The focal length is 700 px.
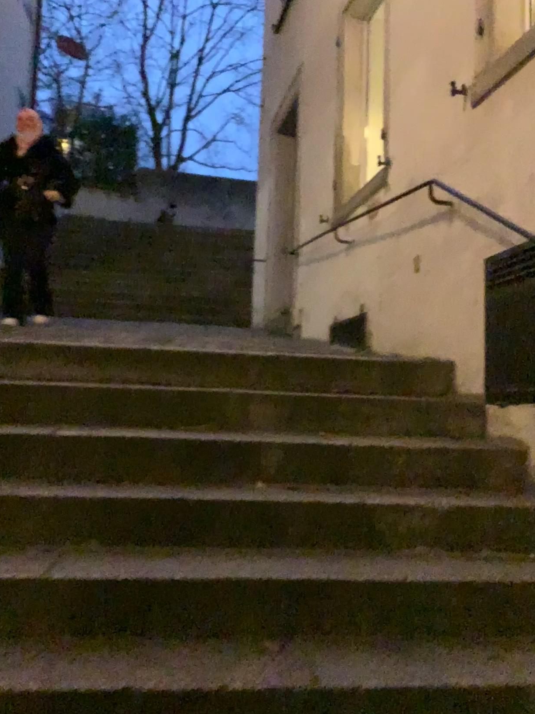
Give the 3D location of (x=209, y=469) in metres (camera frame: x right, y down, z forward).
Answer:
(-0.20, 0.39, 2.43)

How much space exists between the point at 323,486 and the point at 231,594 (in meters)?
0.59

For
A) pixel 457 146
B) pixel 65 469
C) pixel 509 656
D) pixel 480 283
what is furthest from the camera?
pixel 457 146

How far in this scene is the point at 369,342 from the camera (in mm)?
4278

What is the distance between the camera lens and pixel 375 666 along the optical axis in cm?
170

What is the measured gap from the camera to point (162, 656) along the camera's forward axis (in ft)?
5.49

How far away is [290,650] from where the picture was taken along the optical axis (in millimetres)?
1753

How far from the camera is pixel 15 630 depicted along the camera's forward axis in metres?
1.77

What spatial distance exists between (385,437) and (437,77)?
1968 millimetres

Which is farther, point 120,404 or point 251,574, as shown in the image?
point 120,404

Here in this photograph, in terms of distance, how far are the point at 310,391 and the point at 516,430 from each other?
85cm

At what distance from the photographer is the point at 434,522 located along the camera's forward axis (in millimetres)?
2292

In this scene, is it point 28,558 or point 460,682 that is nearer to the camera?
point 460,682

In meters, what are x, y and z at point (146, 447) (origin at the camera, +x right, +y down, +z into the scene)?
(-0.43, 0.32, 2.50)

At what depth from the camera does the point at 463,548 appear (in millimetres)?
2176

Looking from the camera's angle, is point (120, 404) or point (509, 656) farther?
point (120, 404)

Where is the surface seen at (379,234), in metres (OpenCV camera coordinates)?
(0.68, -0.74, 4.27)

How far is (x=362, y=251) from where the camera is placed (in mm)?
4574

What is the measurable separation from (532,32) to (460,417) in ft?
4.93

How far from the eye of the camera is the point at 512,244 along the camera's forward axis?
2733 mm

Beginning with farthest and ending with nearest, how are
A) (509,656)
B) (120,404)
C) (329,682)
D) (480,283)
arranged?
(480,283), (120,404), (509,656), (329,682)

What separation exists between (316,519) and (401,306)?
6.03ft

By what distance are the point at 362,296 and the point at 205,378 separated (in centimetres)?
181
